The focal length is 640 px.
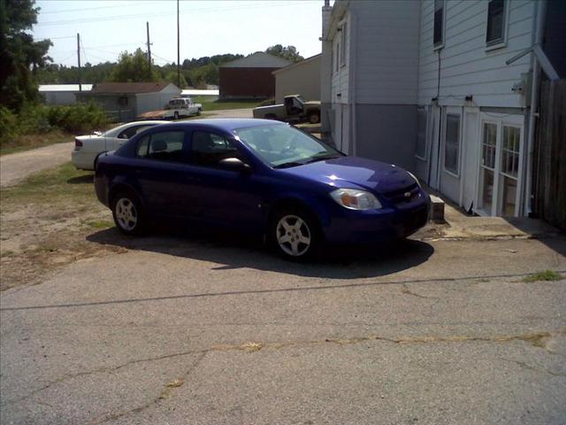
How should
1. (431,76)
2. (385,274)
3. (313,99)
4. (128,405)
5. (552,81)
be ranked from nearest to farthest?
(128,405) < (385,274) < (552,81) < (431,76) < (313,99)

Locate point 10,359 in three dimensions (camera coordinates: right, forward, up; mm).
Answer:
(-2220, 5230, -1191)

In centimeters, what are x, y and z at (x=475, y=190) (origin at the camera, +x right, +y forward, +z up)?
(350, 1171, 39)

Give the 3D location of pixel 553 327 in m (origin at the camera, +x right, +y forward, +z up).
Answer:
(2.00, 4.77, -0.85)

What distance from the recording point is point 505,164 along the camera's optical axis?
33.5ft

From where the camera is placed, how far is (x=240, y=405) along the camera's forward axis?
13.1 ft

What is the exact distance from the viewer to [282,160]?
7.60m

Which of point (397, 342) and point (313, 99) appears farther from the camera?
point (313, 99)

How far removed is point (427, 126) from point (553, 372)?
12062mm

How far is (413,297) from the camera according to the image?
5.64 metres

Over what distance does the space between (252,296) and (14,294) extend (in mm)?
2804

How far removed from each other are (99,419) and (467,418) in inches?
88.2

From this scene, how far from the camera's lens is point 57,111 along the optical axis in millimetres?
38875

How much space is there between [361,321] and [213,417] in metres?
1.69

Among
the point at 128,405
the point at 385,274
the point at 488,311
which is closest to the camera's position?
the point at 128,405

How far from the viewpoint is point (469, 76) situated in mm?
12039

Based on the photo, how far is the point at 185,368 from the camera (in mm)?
4621

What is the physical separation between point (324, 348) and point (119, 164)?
530 cm

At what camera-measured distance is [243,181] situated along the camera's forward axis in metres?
7.52

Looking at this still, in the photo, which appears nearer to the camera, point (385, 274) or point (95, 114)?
point (385, 274)

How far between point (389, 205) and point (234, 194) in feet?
6.25

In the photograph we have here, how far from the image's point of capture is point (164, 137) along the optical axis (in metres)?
8.64

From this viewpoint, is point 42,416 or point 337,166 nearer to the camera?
point 42,416
